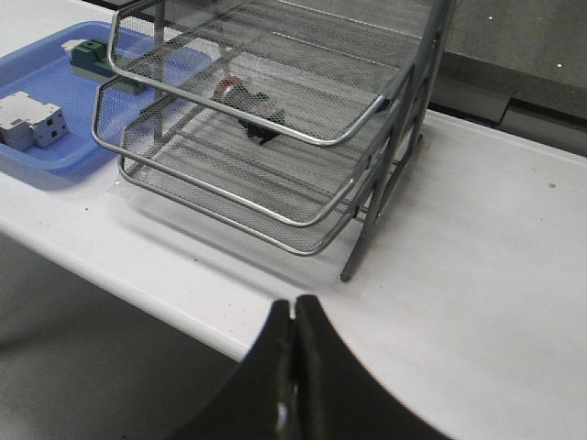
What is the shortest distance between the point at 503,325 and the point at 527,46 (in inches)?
16.88

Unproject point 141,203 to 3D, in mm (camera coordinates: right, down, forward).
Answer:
(-168, -7, 511)

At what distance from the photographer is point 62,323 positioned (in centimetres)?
124.1

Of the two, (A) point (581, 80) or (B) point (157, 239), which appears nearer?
(B) point (157, 239)

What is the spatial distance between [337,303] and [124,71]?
28.8 cm

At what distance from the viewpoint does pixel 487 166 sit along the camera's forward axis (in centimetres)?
59.8

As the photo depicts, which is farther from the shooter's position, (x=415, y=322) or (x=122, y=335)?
(x=122, y=335)

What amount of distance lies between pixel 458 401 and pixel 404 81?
0.264 m

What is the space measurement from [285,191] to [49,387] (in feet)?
3.124

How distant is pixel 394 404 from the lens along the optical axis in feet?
0.224

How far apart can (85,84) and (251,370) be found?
0.676 meters

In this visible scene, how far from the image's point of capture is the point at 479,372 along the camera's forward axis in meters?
0.393

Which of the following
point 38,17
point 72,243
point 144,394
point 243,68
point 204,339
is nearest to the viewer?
point 204,339

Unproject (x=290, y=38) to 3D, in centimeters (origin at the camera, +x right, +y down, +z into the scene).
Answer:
(0.0, -18.4, 48.6)

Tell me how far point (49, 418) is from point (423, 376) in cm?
102.2

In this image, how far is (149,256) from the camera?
1.498 feet

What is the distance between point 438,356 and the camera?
401mm

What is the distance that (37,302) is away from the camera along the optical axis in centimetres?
127.9

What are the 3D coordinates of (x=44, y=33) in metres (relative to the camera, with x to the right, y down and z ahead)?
(-0.407, -0.291, 0.753)

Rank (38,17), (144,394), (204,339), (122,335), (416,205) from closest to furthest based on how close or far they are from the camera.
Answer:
1. (204,339)
2. (416,205)
3. (38,17)
4. (144,394)
5. (122,335)

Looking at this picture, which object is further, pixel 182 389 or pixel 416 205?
pixel 182 389

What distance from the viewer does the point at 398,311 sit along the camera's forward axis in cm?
43.1

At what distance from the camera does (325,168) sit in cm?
56.1
